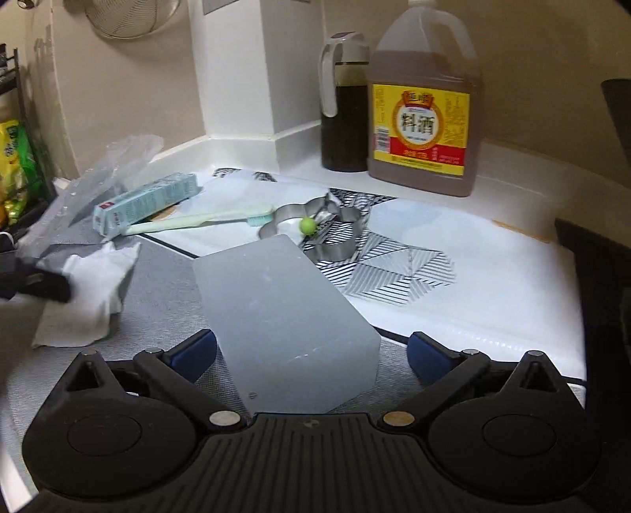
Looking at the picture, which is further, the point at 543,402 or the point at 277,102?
the point at 277,102

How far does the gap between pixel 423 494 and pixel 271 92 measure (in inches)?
16.08

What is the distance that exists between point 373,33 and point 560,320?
43.2 centimetres

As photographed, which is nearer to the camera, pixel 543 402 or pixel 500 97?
pixel 543 402

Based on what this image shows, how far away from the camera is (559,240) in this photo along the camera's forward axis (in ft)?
0.753

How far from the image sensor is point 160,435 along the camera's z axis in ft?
0.152

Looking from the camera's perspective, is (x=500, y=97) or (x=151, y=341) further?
(x=500, y=97)

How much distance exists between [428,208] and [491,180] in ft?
0.664

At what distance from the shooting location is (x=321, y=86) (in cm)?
31.3

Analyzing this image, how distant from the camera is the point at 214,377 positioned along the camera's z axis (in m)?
0.127

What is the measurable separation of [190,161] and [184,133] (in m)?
0.048

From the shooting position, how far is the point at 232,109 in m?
0.379

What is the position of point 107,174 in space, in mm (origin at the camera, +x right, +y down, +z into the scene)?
(-250, -109, 283)

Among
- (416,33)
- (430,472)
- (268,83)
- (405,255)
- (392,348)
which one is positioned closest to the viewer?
(430,472)

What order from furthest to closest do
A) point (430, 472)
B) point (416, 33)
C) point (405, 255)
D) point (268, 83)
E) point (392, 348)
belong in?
point (268, 83) > point (416, 33) > point (405, 255) > point (392, 348) > point (430, 472)

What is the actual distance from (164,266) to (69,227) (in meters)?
0.172

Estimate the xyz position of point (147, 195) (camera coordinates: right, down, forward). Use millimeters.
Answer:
(-195, -80, 301)

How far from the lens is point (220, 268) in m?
0.141

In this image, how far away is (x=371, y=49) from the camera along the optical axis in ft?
1.085

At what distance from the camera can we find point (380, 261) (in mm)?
204

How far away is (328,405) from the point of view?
0.109m

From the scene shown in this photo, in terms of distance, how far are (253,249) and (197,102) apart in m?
0.381

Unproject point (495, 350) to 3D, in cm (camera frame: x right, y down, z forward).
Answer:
(9.7, 4.6, 13.1)
